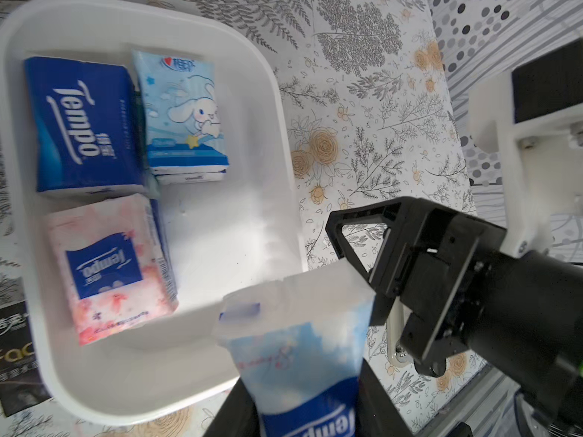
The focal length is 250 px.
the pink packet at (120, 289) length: 6.9cm
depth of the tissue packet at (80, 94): 14.3cm
